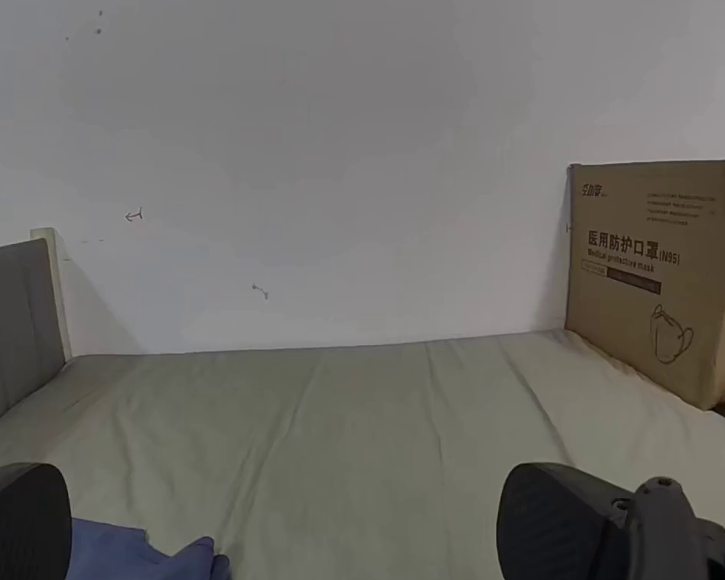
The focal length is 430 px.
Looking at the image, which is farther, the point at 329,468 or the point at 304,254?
the point at 304,254

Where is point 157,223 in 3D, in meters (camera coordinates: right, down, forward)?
(-0.536, -0.177, 1.044)

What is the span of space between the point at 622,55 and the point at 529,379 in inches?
42.52

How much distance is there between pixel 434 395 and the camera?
2.880ft

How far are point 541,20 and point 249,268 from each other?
1134mm

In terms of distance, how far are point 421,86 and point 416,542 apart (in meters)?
1.044

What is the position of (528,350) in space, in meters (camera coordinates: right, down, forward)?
(0.445, 0.160, 1.117)

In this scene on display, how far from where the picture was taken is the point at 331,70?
1035 millimetres

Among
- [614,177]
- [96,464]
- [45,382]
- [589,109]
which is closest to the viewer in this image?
[96,464]

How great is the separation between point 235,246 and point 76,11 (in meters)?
0.840

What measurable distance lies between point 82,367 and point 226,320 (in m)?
0.421

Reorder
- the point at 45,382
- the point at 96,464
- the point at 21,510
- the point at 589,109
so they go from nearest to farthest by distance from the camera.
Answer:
the point at 21,510
the point at 96,464
the point at 45,382
the point at 589,109

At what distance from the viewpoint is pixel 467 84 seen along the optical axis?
43.33 inches

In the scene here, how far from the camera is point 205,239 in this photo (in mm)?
1075

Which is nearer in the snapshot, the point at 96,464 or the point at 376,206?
the point at 96,464

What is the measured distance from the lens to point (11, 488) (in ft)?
0.190

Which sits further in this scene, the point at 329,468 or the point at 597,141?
the point at 597,141

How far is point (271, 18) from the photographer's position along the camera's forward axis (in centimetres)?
97.7

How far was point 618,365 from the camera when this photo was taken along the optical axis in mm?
977

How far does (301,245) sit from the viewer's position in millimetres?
1120

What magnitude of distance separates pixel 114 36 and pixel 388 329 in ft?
3.678

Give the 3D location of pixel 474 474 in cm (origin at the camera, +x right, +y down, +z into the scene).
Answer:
(17.6, 27.4, 61.3)

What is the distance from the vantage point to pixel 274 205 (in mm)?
1087
